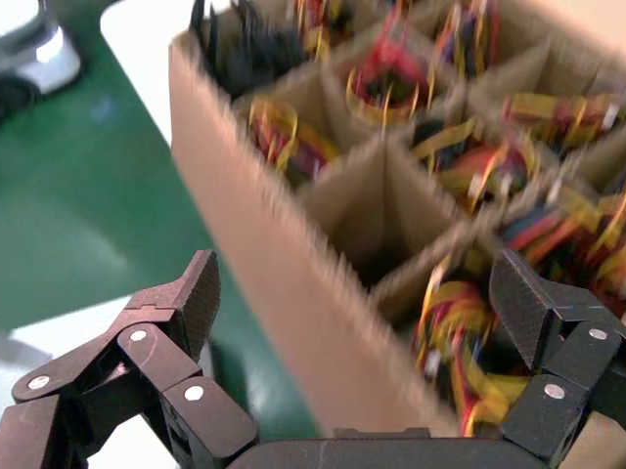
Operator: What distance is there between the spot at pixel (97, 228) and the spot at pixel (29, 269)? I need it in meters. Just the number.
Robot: 0.216
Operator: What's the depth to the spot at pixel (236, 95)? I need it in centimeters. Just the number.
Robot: 36.3
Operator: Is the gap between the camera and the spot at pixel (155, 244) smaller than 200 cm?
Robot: yes
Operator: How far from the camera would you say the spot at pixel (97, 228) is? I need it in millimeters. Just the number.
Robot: 1296
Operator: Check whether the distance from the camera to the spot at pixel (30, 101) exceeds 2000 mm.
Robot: no
